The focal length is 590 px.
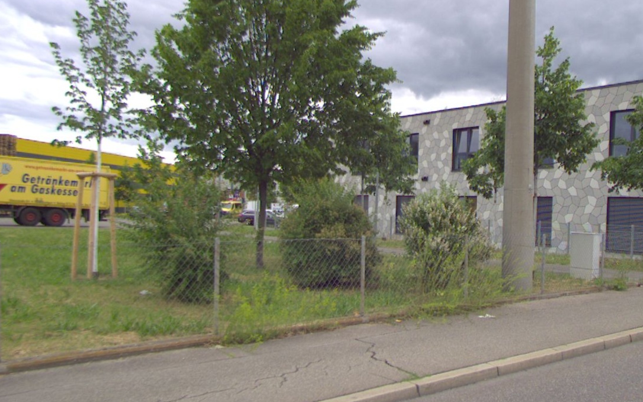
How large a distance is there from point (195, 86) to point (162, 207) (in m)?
5.88

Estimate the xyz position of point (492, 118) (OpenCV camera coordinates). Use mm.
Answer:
(3956, -1832, 13325)

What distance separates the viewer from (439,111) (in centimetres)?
3531

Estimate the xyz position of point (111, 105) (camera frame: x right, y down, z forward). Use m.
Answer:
(-3.45, -1.52, 10.21)

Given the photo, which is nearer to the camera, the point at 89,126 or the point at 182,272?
the point at 182,272

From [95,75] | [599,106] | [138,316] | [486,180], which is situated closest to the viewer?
[138,316]

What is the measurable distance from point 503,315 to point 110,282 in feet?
21.0

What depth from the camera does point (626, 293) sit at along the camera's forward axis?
410 inches

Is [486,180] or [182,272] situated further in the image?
[486,180]

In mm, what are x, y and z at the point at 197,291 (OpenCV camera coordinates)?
(-1793, 1268, 8747)

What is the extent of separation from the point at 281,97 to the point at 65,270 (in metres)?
5.60

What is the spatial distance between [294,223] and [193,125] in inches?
167

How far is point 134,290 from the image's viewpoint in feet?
32.2

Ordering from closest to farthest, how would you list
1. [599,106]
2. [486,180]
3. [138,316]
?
[138,316]
[486,180]
[599,106]

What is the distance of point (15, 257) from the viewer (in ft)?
43.6

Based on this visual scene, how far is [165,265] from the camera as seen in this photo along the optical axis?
8720 mm

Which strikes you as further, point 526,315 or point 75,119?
point 75,119

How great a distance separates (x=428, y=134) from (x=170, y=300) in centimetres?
2903

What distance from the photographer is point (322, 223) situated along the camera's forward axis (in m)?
10.9

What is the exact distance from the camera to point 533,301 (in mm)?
9233

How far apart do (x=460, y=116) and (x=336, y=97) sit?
20.3m

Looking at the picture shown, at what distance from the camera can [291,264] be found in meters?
10.7

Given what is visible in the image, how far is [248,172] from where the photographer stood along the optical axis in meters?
14.4
